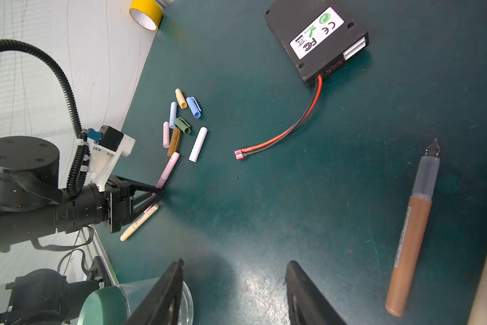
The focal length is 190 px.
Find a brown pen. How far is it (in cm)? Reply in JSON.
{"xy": [418, 207], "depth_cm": 13.9}
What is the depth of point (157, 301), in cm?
6.7
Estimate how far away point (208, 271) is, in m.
0.259
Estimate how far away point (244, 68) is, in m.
0.312
